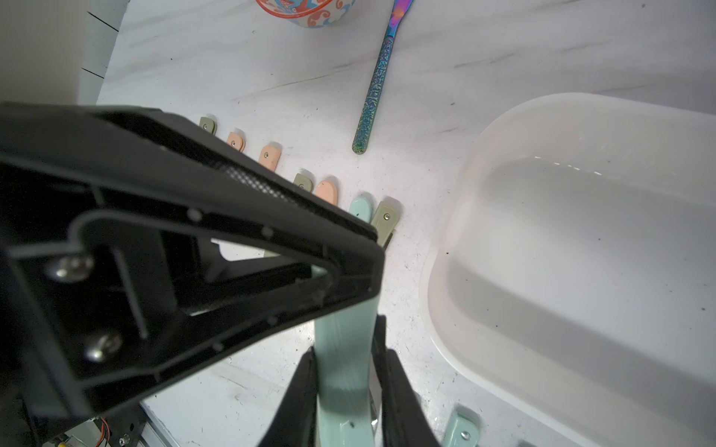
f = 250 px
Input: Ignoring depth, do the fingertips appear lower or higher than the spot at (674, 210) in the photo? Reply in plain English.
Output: In the photo, the fingertips appear lower than the spot at (674, 210).
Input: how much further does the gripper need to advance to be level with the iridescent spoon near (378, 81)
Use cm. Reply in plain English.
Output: Approx. 21.2 cm.
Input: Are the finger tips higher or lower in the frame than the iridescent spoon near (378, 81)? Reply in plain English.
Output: The finger tips are lower in the frame.
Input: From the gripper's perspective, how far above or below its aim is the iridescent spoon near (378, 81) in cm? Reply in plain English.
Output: Just 9.4 cm up.
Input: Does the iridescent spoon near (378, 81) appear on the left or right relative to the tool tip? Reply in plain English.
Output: The iridescent spoon near (378, 81)? right.
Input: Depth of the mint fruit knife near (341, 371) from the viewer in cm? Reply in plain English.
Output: Roughly 8.7 cm from the viewpoint.
